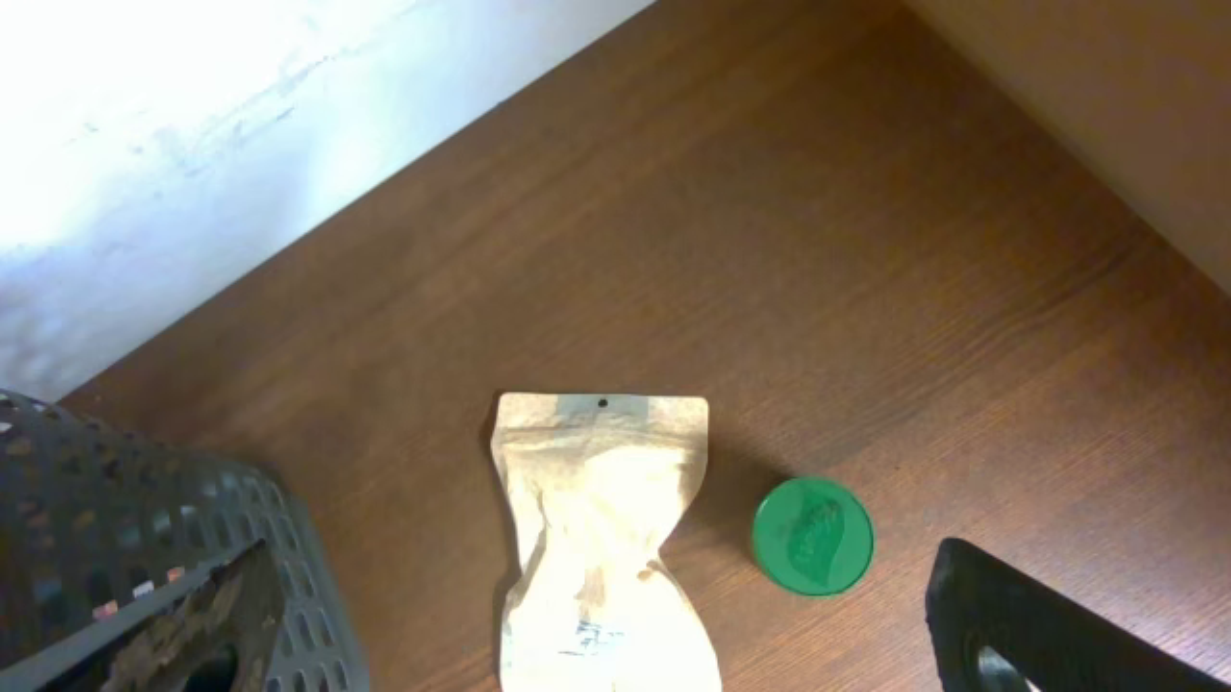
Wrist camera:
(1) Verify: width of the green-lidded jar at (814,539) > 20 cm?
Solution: no
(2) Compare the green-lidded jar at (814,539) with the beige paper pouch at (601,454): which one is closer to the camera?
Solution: green-lidded jar
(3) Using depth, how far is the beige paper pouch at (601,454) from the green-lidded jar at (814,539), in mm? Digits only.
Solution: 150
